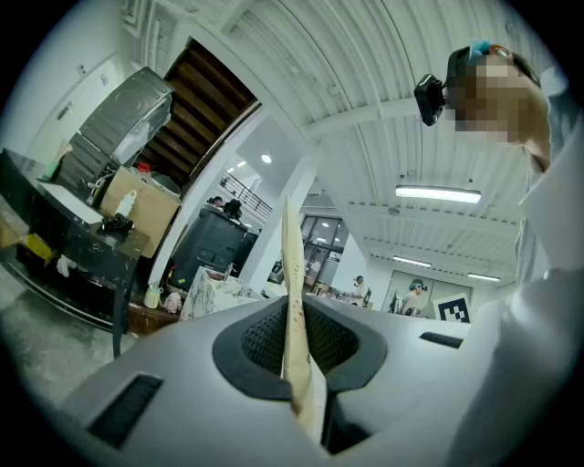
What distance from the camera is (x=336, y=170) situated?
2.30 metres

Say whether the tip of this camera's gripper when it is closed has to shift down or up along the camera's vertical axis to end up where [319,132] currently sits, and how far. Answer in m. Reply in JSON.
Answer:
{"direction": "up", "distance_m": 1.340}

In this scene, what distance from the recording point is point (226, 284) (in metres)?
1.08

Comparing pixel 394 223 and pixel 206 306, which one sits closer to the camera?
pixel 206 306

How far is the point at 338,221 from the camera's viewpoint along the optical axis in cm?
679.8

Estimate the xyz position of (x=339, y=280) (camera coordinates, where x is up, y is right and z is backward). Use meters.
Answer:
(-2.155, 2.079, -5.681)

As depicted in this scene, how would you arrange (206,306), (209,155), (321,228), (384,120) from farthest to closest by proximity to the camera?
(321,228) → (209,155) → (384,120) → (206,306)

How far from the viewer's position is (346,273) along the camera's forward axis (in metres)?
5.68

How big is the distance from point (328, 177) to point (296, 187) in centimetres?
86.1

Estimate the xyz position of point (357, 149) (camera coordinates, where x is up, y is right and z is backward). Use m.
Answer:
(1.194, 0.936, -1.715)

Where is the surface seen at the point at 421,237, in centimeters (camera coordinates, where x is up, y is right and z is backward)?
(-15.7, 326.9, -275.7)

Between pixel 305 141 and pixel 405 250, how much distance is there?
4.25 meters

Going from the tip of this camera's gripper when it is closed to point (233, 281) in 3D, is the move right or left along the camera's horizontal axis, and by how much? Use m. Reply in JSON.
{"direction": "left", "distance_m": 0.560}

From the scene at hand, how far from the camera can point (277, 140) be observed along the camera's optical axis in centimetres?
463.5

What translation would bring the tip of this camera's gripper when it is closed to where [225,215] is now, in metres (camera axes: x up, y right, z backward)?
(0.219, -0.708, -1.252)

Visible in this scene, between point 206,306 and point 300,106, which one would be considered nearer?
point 206,306

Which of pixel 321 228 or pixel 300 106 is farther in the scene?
pixel 321 228

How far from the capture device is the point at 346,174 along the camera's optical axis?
228.9 cm

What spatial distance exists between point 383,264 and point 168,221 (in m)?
6.54

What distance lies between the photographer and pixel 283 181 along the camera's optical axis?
267.20 inches

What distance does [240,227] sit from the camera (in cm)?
156.6

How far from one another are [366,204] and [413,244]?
85.63 inches

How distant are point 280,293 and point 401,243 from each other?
3.91 meters

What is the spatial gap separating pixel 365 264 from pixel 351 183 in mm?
4290

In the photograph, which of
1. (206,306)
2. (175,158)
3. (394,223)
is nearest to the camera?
(206,306)

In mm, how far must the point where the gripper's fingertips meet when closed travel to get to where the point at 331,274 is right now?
6231

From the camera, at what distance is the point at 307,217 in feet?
26.27
